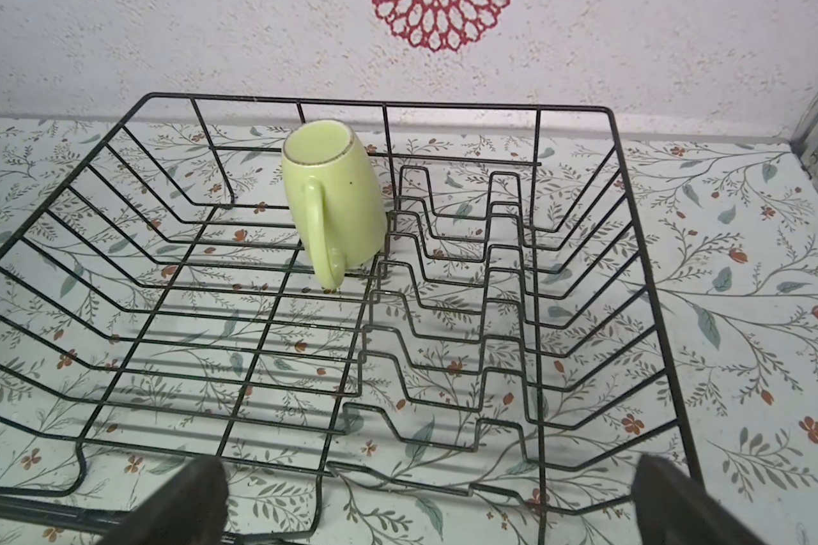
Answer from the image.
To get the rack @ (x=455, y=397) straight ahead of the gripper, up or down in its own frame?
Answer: It's down in the gripper's frame.
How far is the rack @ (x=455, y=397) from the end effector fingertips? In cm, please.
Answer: approx 25.7 cm
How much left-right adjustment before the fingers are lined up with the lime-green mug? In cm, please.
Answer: For the lime-green mug: 8.1 cm left.
